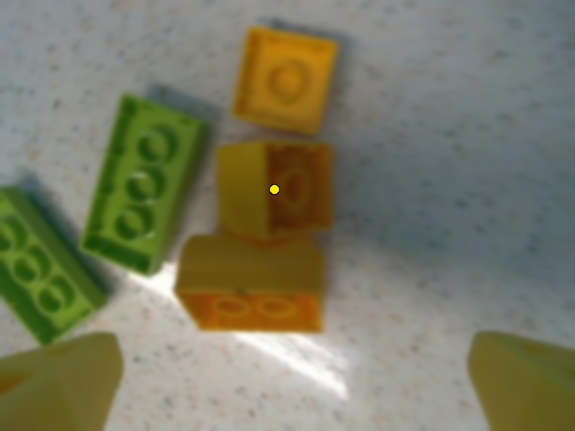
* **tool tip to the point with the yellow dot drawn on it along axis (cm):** 4.2
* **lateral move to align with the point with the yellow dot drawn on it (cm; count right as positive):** -0.6
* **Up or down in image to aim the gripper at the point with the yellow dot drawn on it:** up
